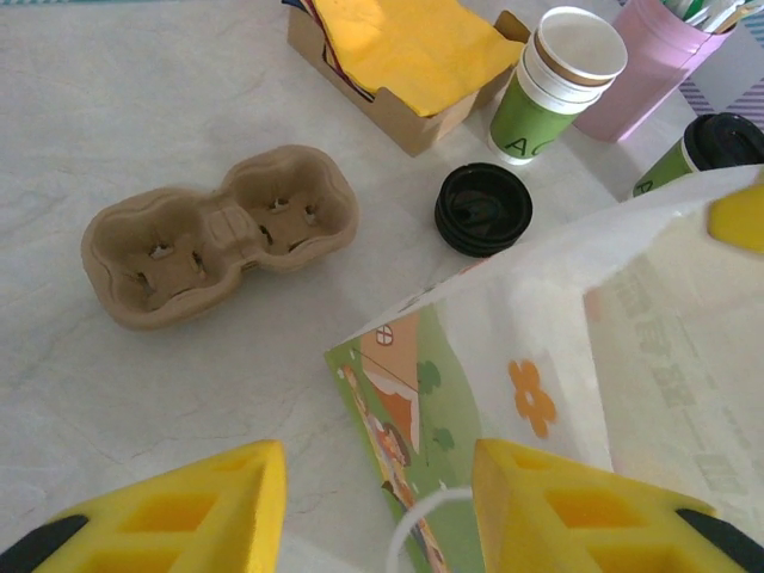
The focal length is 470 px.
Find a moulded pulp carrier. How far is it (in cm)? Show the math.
Pixel: (221, 233)
Edges: (93, 286), (344, 178)
Size in pixels = sqrt((344 - 93)^2 + (286 - 178)^2) = 273 px
True size: about 21.4 cm
Depth = focal length * true size / size in pixels = 470 * 21.4 / 273 = 36.8 cm
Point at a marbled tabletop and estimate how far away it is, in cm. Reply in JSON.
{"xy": [143, 72], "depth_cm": 48.1}
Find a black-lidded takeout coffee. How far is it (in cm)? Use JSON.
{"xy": [720, 140], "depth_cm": 44.3}
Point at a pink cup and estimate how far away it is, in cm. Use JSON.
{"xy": [645, 66], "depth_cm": 48.9}
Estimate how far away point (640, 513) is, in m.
0.06
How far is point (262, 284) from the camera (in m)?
0.42
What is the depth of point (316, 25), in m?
0.48
